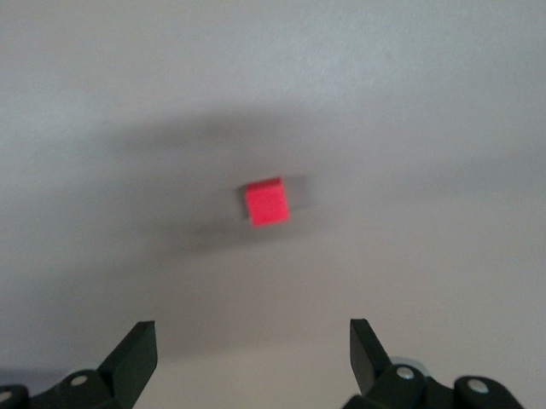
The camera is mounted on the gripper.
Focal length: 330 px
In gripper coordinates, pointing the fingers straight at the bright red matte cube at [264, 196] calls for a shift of 0.3 centimeters to the right and 5.1 centimeters up.
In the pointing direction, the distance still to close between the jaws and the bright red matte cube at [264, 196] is 15.8 centimeters.
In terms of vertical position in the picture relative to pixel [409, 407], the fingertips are further up.
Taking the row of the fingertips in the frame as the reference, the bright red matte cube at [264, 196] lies above it.
